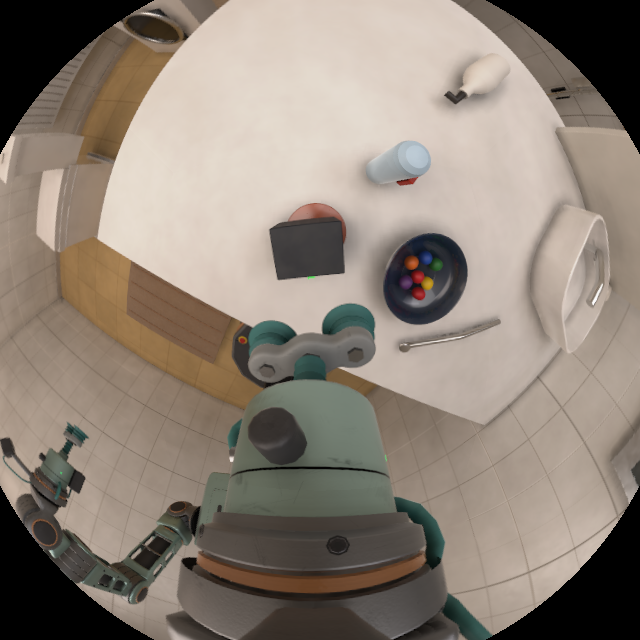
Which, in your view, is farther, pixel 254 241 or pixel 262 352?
pixel 254 241

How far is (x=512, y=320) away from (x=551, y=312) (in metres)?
0.127

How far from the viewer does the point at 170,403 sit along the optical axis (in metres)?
1.389

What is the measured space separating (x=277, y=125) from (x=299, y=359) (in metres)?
0.356

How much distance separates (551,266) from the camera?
0.289m

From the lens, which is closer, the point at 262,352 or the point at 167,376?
the point at 262,352

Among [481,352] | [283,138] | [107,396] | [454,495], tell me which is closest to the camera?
[283,138]

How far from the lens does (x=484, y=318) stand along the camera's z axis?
43.6cm

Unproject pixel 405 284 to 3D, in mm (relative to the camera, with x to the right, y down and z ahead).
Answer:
(149, -62, 355)

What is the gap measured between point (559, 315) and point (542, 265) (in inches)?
5.19

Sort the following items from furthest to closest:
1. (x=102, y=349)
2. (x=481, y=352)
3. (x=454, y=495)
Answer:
(x=102, y=349) > (x=454, y=495) > (x=481, y=352)

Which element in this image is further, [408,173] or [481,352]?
[481,352]

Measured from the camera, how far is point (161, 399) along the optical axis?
1.358m

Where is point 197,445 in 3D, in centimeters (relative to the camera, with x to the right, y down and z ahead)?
(-93.3, 95.5, 127.7)

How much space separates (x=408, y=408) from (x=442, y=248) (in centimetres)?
122.9

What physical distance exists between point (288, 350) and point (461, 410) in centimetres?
82.7

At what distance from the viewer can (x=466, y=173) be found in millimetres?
272

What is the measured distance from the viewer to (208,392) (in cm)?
168.6

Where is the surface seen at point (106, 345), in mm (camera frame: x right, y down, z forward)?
(-1930, 231, 1275)

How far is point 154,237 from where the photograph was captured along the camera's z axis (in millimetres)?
316

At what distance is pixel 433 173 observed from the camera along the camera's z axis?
0.280 m

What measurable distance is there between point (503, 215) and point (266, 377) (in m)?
0.526

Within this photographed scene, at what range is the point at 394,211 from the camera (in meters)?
0.319
